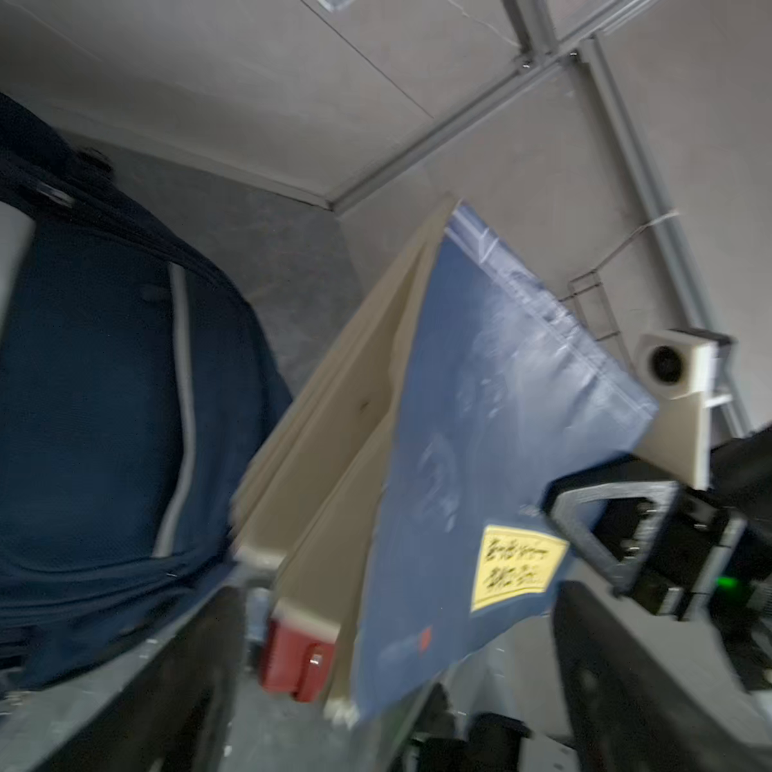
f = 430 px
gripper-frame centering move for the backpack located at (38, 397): Left by 224 mm, down by 46 mm.
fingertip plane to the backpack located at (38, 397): 171 mm.
